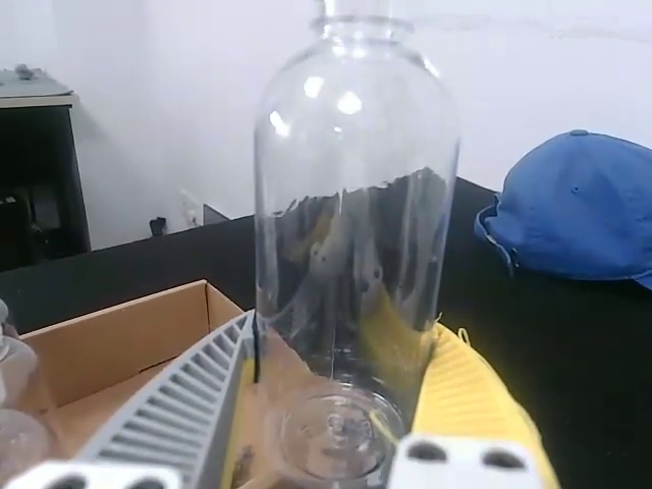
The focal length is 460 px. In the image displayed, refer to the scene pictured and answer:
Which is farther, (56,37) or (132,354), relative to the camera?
(56,37)

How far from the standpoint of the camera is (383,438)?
4.06 inches

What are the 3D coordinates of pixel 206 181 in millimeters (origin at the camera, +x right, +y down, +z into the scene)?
(-313, -166, 1346)

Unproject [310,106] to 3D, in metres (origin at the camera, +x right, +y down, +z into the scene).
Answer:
(-0.001, -0.026, 0.090)

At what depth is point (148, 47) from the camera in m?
1.403

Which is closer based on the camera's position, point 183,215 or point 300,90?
point 300,90

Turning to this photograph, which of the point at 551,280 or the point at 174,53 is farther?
the point at 174,53

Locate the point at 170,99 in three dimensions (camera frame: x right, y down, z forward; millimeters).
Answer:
(-427, -416, 1383)

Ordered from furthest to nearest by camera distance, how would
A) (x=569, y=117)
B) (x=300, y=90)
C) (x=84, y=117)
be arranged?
1. (x=84, y=117)
2. (x=569, y=117)
3. (x=300, y=90)

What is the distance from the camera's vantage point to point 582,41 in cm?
58.1

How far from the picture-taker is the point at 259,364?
0.115m

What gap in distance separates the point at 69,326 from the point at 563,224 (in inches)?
17.59

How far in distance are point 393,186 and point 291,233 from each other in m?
0.023

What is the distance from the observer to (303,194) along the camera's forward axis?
0.309 feet

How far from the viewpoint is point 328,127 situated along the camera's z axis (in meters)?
0.088

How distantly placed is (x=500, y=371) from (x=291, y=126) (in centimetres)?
30.6

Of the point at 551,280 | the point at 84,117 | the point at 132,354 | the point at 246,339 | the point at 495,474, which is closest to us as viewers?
the point at 495,474

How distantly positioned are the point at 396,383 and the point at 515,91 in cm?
66.2

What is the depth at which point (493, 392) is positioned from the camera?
93mm

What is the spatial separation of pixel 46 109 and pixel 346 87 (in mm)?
1536

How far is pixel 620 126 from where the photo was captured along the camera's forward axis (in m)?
0.566

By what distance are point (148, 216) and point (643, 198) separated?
4.891ft

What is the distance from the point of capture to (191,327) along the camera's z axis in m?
0.325
